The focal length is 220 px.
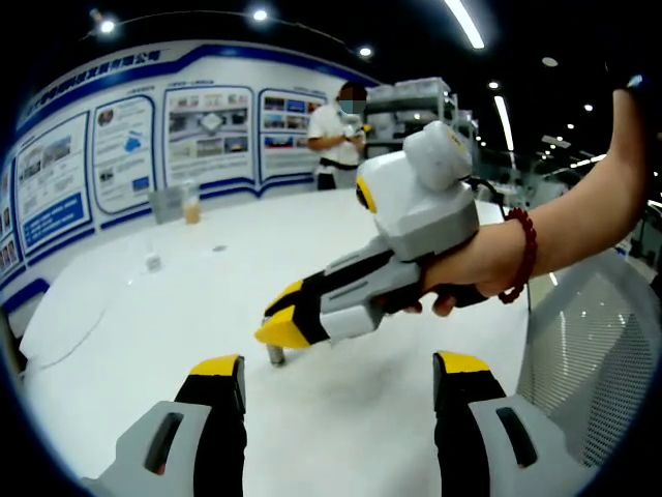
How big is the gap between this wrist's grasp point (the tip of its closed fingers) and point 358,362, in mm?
102

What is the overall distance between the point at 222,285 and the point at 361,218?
50.5 centimetres

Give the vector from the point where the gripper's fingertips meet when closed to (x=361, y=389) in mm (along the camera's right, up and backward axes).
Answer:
(20, -65, -55)

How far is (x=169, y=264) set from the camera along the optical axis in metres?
0.403

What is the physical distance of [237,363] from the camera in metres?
0.088

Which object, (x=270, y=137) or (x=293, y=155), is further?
(x=293, y=155)

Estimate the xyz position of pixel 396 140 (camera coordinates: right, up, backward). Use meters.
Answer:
(0.701, 1.299, -2.213)

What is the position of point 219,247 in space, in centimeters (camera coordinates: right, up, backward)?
(-28.6, 1.4, -49.0)

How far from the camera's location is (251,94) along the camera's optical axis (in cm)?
175.9

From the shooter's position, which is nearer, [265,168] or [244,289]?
[244,289]

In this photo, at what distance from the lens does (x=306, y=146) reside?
8.128 feet

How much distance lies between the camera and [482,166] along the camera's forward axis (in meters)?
4.033

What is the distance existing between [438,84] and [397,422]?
271.1 centimetres

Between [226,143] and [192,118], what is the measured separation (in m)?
0.463

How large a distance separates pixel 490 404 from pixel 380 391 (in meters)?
0.135

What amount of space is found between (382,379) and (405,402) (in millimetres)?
34

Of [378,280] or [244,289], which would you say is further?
[244,289]

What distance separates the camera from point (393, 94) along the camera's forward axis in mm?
2080

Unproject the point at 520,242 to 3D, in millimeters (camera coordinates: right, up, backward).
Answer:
(124, 7, -108)

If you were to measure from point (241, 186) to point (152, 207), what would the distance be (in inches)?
43.74

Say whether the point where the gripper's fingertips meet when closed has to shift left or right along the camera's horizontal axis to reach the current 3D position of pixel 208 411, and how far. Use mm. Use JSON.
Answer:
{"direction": "left", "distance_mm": 48}

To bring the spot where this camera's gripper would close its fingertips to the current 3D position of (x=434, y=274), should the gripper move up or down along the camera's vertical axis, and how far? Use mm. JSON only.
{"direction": "up", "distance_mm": 45}

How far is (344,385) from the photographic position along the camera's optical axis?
176 millimetres

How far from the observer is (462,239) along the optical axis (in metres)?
0.116

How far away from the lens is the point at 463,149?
10.2cm

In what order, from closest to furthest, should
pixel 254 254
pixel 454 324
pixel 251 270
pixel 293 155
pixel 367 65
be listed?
pixel 454 324
pixel 251 270
pixel 254 254
pixel 293 155
pixel 367 65

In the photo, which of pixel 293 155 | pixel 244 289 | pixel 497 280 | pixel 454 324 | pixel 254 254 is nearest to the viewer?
pixel 497 280
